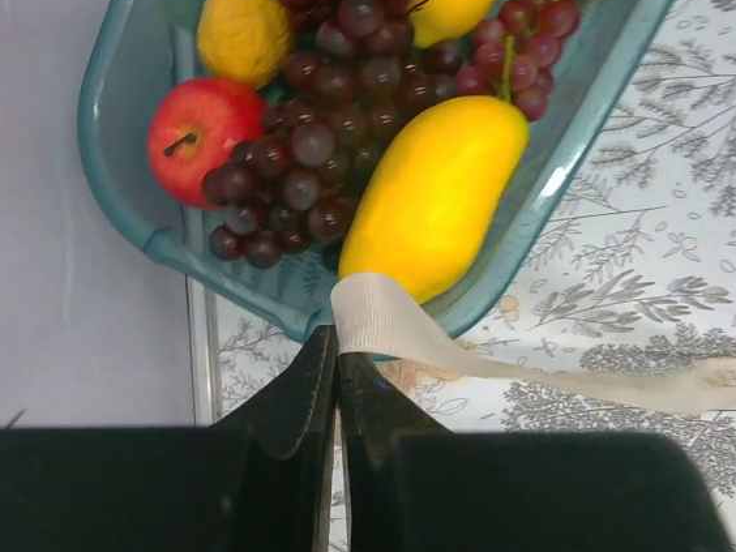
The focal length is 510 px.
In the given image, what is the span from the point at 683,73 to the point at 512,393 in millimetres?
211

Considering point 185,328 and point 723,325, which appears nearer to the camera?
point 723,325

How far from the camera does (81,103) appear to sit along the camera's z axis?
0.27 m

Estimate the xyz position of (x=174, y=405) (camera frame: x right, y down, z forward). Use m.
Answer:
(-0.146, 0.097, 0.376)

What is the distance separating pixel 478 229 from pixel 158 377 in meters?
0.25

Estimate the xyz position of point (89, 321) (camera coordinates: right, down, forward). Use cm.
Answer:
(-16.5, 2.7, 29.4)

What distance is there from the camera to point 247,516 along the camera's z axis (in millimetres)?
33

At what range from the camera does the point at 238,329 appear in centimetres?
35.7

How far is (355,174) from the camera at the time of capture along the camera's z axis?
0.874 ft

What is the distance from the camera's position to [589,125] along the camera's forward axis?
23.1 centimetres

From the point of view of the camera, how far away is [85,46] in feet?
0.96

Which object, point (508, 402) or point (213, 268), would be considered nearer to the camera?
point (213, 268)

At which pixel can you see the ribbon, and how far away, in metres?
(561, 375), 0.320 metres

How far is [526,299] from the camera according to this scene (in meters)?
0.32

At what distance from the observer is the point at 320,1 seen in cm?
24.0

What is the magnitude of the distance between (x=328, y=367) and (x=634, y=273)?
0.857 ft

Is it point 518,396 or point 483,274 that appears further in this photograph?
point 518,396

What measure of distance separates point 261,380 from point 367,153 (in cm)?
18.1
